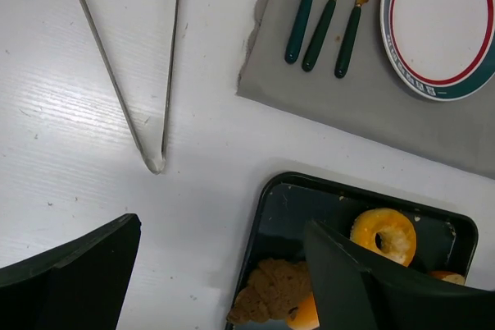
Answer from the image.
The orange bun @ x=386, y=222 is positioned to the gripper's right.
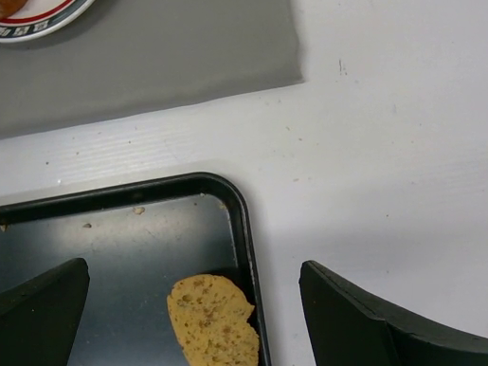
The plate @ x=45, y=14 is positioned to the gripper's left.
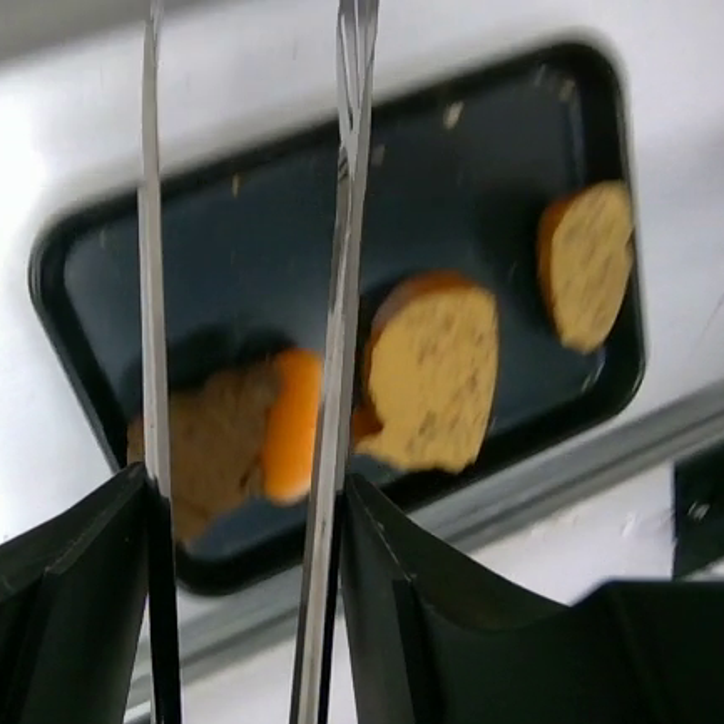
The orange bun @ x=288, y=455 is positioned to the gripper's right.
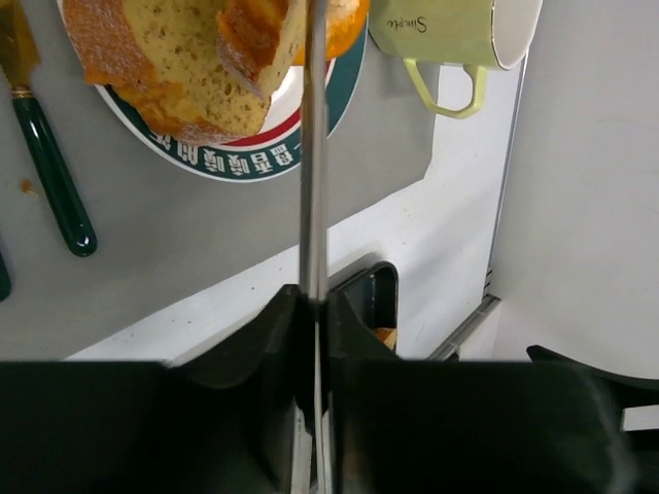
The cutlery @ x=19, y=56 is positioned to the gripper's left.
